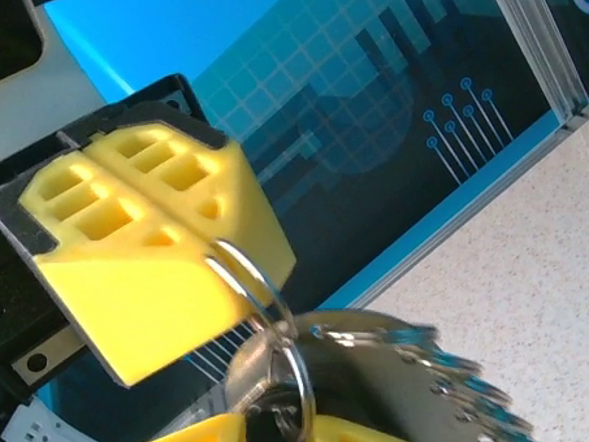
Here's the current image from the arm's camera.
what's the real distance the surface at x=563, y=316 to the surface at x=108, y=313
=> 58.5cm
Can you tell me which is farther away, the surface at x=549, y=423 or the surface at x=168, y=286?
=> The surface at x=549, y=423
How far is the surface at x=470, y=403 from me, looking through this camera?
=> 9.7cm
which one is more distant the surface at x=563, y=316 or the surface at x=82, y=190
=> The surface at x=563, y=316
